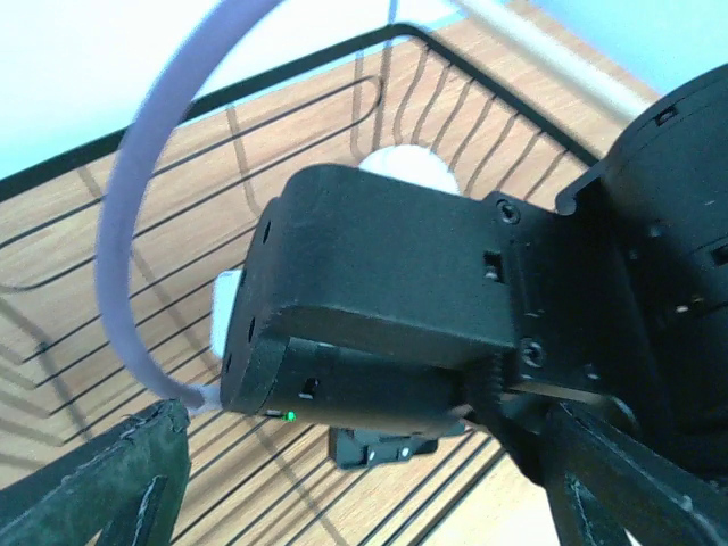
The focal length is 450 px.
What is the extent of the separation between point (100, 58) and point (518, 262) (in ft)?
1.573

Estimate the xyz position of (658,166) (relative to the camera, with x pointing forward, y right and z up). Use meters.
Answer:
(0.100, 0.068, 0.023)

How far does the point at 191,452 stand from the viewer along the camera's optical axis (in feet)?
1.138

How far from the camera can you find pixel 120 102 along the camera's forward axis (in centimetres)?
47.7

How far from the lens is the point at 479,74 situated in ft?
1.257

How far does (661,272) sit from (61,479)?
0.116 meters

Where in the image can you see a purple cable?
(118,205)

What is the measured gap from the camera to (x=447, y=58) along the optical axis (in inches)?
15.56

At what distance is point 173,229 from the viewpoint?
1.472 ft

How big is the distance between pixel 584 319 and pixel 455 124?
50.8cm

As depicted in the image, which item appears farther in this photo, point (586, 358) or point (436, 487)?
point (436, 487)

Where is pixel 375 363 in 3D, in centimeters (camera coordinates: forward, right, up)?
(10.7, 0.4, -2.3)

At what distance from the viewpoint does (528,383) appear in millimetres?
97

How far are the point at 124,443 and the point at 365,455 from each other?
7.34 inches

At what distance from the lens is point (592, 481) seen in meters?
0.074

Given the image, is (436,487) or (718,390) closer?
(718,390)

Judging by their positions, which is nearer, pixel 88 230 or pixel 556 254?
pixel 556 254

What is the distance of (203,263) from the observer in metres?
0.432
